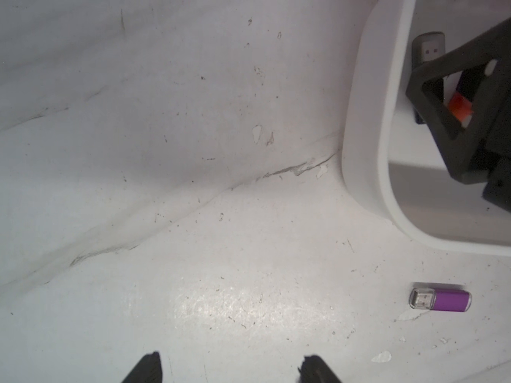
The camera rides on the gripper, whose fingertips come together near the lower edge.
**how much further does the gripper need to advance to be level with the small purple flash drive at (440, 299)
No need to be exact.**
10 cm forward.

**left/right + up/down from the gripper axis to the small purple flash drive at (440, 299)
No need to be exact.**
17 cm right; 6 cm down.

